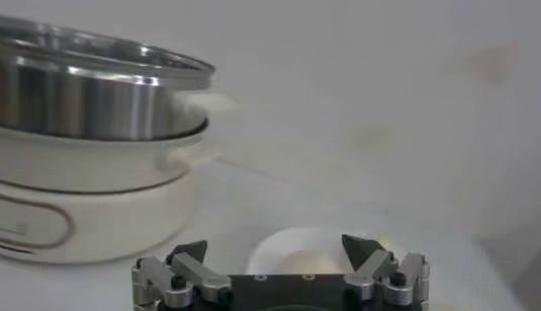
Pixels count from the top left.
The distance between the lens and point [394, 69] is 622 millimeters.
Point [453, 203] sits 651 millimeters from the camera.
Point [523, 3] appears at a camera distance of 554 millimeters.
